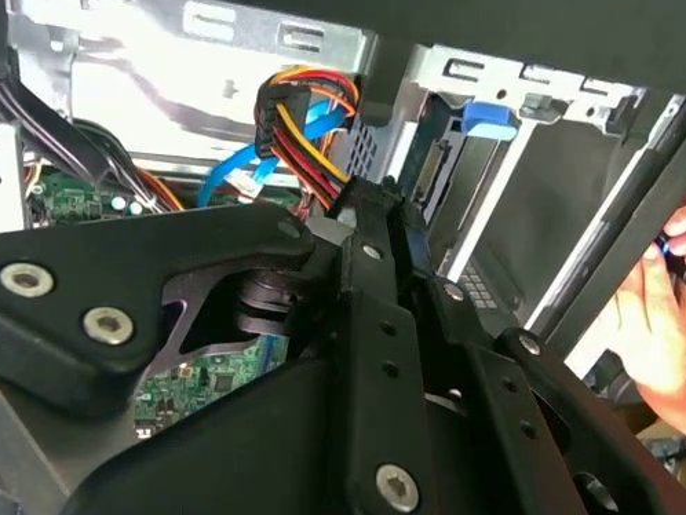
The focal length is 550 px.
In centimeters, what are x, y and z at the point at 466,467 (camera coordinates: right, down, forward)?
(1.9, 3.2, 8.3)

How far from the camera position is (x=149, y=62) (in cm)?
29.4

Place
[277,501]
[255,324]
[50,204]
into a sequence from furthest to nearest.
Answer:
[50,204]
[255,324]
[277,501]

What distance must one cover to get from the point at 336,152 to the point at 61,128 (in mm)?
119

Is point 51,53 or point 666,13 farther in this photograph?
point 51,53

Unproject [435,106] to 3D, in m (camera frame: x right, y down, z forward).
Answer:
(0.031, -0.051, 0.183)

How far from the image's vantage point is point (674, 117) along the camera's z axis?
181 millimetres

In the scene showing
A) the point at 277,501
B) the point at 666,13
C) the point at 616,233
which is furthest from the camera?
the point at 616,233

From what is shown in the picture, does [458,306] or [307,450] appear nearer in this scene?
[307,450]

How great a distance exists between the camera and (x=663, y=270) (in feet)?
1.493

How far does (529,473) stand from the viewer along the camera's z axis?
79mm

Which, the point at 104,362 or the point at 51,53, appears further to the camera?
the point at 51,53

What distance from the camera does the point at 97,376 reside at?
6.8 cm

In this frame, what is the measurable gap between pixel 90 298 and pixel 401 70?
0.104 m

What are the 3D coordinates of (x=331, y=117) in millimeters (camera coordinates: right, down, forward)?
(-5, -57, 221)

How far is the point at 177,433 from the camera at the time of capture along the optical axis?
0.069 meters

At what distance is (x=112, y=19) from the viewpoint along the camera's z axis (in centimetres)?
12.2

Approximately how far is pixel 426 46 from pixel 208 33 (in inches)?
2.22

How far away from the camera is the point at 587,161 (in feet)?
0.735

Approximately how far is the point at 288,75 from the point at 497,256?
0.560 feet

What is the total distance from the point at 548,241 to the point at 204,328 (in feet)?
0.627

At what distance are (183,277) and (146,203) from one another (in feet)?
0.616

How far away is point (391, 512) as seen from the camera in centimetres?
6.3
